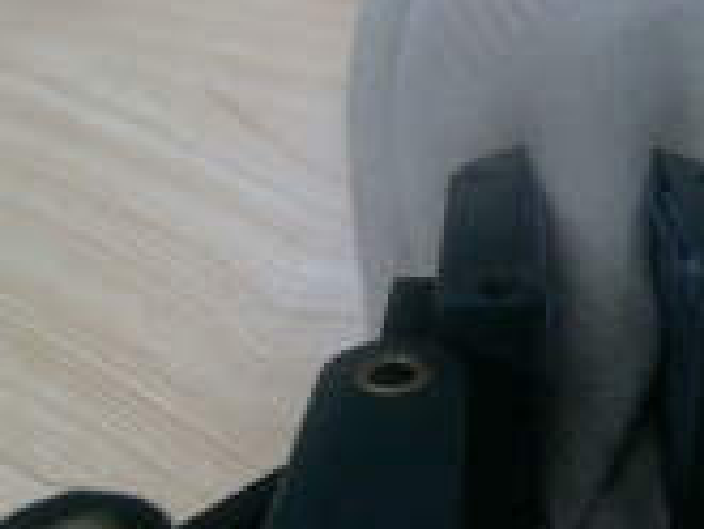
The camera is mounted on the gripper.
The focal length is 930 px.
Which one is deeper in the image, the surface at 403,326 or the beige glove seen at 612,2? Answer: beige glove seen at 612,2
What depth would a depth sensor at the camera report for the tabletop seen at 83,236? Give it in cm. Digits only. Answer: 23
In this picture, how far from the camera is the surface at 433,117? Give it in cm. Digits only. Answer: 15
